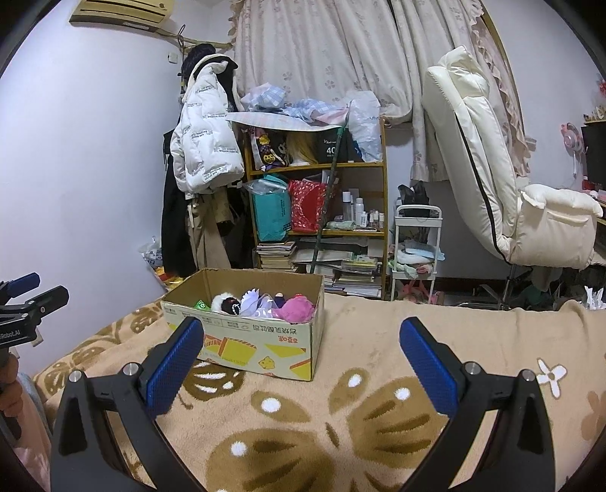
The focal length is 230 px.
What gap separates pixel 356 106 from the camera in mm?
924

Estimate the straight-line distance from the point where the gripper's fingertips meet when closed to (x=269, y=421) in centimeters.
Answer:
22.1

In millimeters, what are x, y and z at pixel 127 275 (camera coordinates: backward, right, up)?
(-1066, -998, -140)

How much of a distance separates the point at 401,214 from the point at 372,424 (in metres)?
0.796

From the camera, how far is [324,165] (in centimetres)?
102.6

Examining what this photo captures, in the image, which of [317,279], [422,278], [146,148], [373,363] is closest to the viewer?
[373,363]

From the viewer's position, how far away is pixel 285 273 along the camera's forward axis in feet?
1.346

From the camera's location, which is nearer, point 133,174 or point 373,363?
point 373,363

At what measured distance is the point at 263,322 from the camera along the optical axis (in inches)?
10.94

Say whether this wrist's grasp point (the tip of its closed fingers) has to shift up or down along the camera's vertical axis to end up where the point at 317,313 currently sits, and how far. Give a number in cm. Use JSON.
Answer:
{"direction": "down", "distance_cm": 4.9}

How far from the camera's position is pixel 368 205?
1231 millimetres

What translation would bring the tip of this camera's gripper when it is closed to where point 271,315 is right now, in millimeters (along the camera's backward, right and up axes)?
(-208, -46, -59)

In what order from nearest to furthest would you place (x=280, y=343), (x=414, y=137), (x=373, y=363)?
(x=280, y=343) < (x=373, y=363) < (x=414, y=137)

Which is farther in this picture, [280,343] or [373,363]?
[373,363]

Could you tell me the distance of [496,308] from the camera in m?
0.833

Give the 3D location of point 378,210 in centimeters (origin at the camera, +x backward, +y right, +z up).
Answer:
(-121.4, 42.0, 22.2)

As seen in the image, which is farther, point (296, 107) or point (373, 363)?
point (296, 107)

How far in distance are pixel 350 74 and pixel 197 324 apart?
59.39 inches

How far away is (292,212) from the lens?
115.3 centimetres

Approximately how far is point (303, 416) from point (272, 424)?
1.63 inches

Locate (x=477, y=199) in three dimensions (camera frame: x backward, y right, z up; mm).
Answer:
(-588, 574, 167)

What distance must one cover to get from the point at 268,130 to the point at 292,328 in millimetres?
1040

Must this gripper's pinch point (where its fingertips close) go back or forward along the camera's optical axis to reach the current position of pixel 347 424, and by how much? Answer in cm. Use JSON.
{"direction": "forward", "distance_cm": 10.1}

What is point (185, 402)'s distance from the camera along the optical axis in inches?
10.25

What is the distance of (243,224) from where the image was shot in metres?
1.353

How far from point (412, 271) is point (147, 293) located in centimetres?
144.7

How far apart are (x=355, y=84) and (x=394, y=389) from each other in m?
1.466
